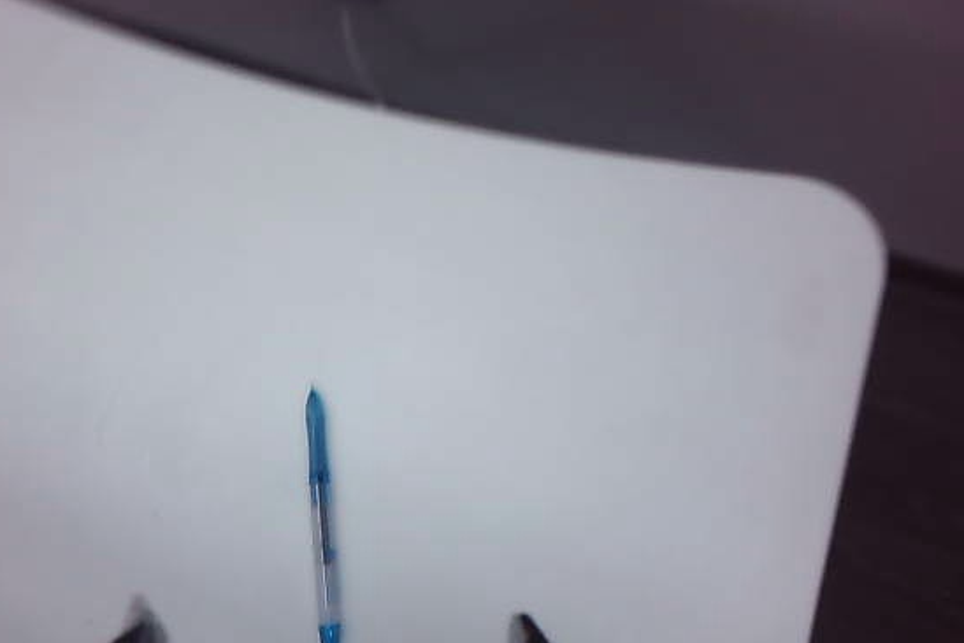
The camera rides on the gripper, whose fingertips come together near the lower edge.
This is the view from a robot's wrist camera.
> how much further forward from the fingertips to the pen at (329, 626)
(in cm) Tell me briefly.
Estimated 20.0 centimeters.
> Does the pen appear on the left or right relative to the tool tip? Tell me briefly.
Going by the photo, left.
